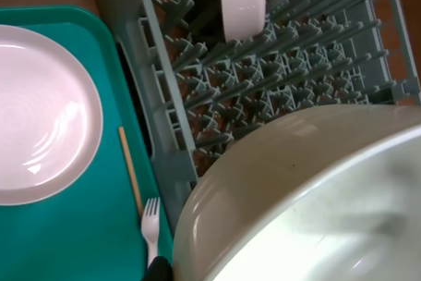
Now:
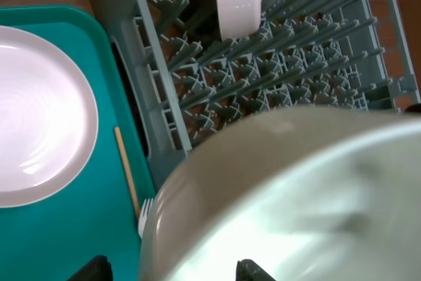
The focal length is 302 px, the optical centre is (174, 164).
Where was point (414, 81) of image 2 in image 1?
[418, 84]
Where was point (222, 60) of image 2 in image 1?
[226, 61]
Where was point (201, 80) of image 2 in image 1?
[205, 81]
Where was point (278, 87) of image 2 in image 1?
[281, 88]
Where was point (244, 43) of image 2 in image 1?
[248, 45]
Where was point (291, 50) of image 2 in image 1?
[294, 52]
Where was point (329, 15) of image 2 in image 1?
[332, 17]
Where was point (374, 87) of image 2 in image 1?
[377, 89]
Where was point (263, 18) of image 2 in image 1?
[267, 20]
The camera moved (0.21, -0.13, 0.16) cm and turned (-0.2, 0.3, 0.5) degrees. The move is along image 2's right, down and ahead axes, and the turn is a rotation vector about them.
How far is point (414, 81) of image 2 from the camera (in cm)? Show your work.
Match in image 1: (418, 84)
Lens distortion: too large to triangulate
Estimated depth ≈ 51.5 cm
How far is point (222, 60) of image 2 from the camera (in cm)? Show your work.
Match in image 1: (226, 61)
Lens distortion: small
Corrected for the turn = (226, 61) rotated by (0.2, -0.3, -0.5) degrees = (224, 59)
Disparity in x = 224 - 222 = 2 px, too small to triangulate
Estimated depth ≈ 43.4 cm
